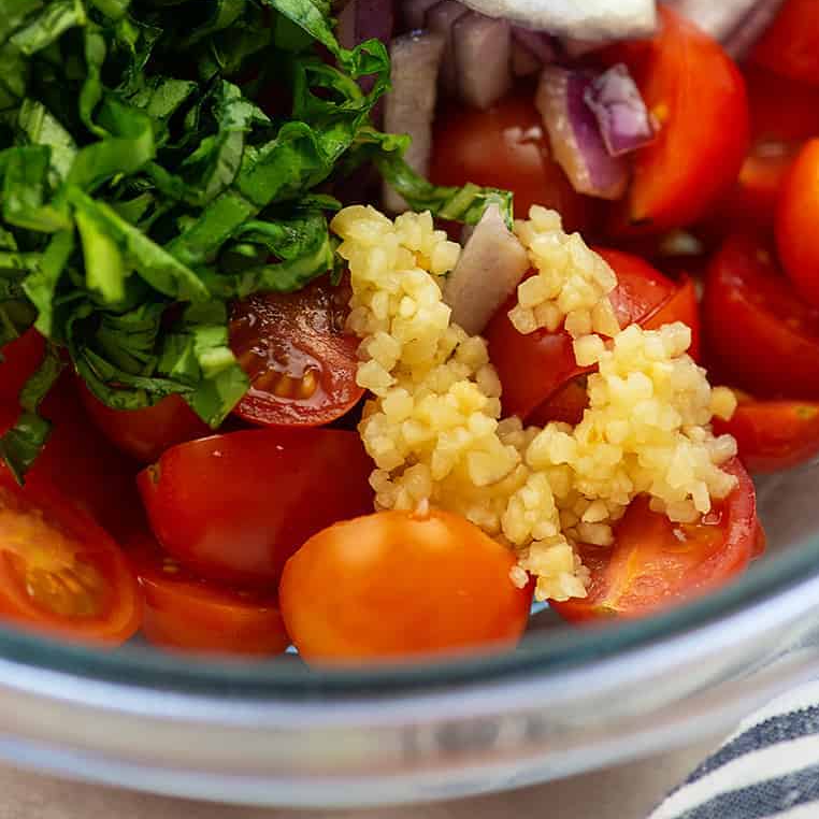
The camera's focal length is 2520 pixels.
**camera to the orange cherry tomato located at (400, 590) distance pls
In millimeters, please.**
240 mm

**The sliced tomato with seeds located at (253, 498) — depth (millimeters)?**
249 mm

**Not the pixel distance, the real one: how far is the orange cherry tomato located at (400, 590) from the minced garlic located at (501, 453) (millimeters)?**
18 mm

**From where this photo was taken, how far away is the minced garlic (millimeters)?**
249 mm

